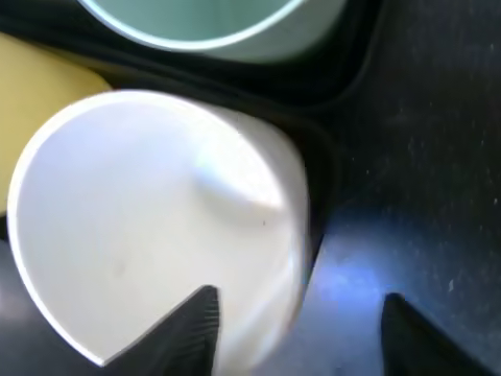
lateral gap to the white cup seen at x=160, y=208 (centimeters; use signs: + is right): -5
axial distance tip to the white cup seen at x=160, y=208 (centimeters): 3
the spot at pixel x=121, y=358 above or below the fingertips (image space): below
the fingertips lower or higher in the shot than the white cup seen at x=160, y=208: lower
